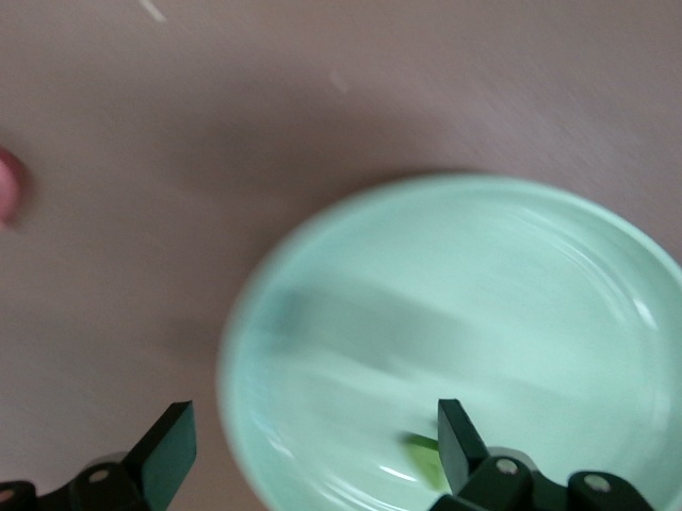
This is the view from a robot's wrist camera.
What is the current distance between the fingertips and the mint green plate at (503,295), in centimetres? Number only.

9.0

